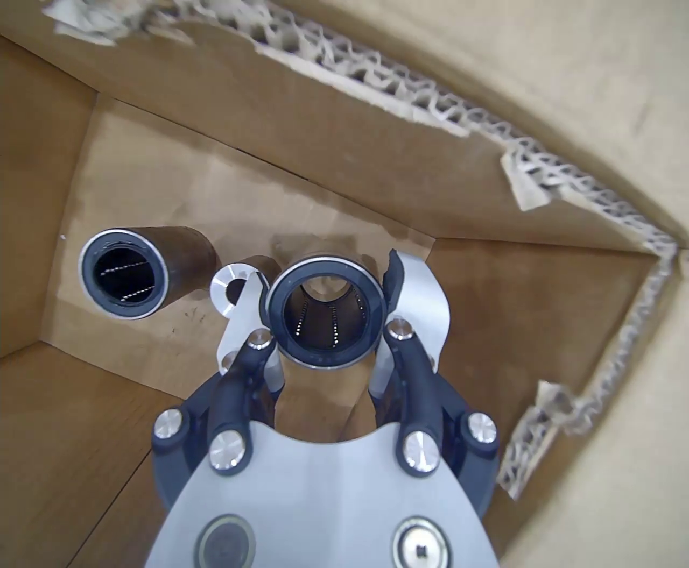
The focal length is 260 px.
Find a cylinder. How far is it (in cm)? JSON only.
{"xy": [132, 271], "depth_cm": 15.0}
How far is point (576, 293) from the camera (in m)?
0.085
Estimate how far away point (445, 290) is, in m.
0.169
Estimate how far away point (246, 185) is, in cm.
19.3
